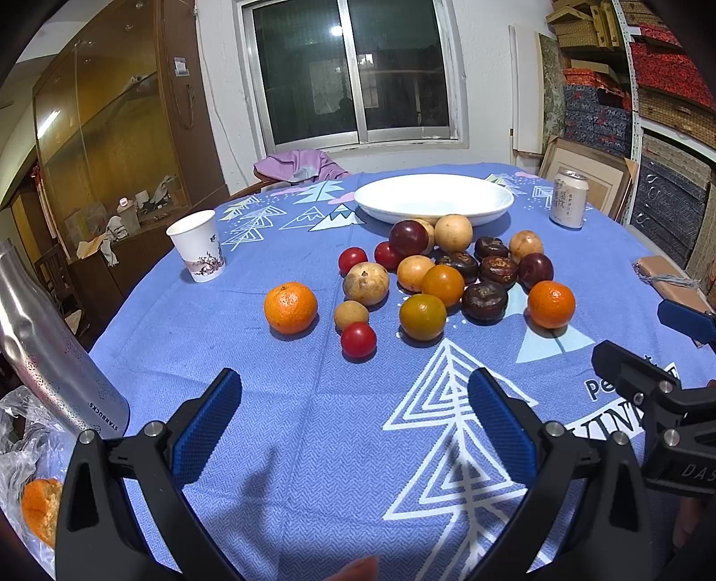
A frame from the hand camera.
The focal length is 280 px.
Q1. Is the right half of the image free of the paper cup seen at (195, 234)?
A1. Yes.

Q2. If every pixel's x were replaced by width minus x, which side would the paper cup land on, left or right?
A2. Right.

